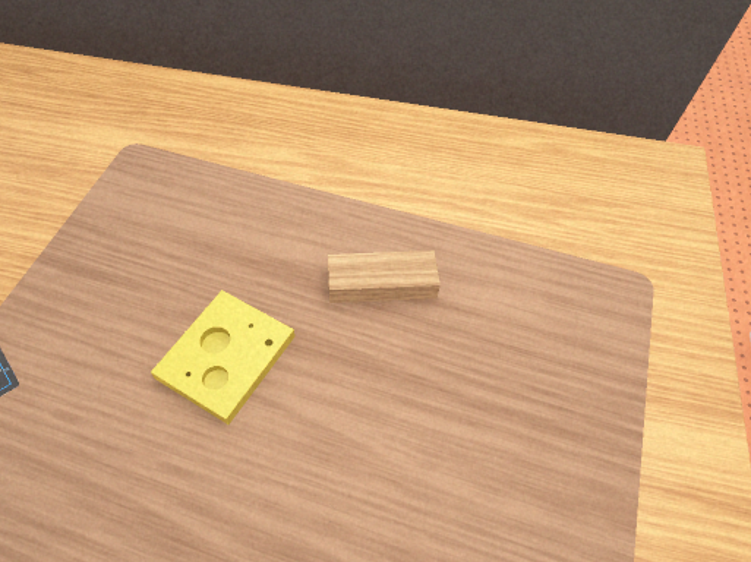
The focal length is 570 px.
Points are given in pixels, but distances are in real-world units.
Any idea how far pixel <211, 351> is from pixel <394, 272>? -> 18.4 cm
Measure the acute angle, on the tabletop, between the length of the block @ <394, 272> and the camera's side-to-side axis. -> 5 degrees
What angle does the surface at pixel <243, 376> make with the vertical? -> 90 degrees
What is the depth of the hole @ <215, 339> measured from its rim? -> 1.0 cm
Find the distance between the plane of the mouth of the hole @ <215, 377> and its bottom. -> 0.8 cm
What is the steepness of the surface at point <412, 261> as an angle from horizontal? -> 0 degrees
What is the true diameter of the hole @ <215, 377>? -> 2.3 cm
